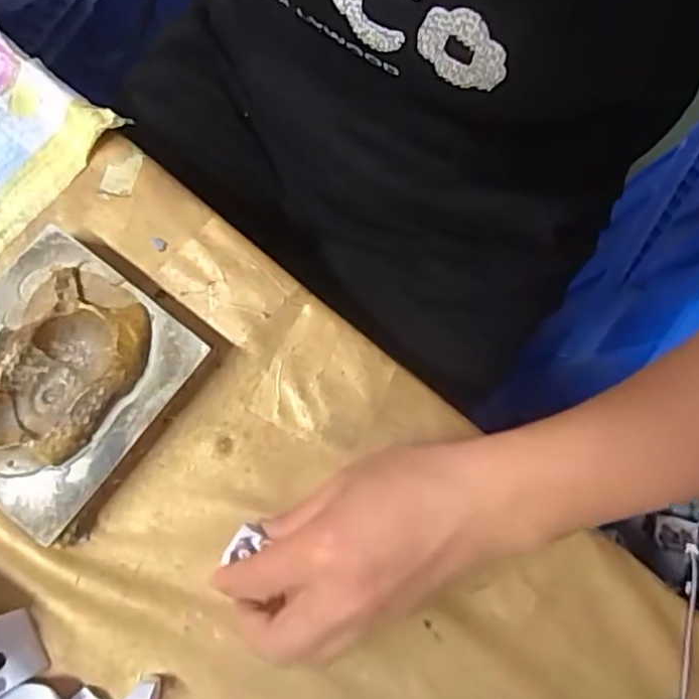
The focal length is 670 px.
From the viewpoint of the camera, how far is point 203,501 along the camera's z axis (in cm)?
33.0

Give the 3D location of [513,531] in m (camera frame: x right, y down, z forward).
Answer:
(0.063, 0.070, 0.268)

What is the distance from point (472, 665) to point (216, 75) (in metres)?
0.376

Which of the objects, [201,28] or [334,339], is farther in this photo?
[201,28]

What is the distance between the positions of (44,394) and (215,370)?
0.269 feet

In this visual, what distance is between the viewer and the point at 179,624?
321 mm

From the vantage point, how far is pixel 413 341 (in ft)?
1.363

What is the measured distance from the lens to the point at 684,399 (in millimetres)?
271

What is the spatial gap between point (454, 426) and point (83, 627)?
8.00 inches

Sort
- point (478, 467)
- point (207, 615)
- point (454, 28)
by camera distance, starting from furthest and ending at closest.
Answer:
1. point (207, 615)
2. point (478, 467)
3. point (454, 28)

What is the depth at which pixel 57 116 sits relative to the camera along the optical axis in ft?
1.144

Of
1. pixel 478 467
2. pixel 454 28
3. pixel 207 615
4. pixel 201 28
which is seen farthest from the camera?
pixel 201 28

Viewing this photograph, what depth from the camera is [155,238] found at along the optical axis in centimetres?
34.8

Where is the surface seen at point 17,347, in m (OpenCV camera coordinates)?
(-0.154, -0.001, 0.301)

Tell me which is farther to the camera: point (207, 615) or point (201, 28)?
point (201, 28)

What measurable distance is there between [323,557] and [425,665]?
0.336 feet

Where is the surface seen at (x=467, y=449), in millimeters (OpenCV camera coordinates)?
(47, 40, 278)

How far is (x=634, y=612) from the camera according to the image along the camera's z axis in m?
0.347

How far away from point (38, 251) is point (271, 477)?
16.0cm

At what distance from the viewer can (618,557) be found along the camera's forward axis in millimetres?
350

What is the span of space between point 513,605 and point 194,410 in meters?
0.183

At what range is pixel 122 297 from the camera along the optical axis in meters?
0.320
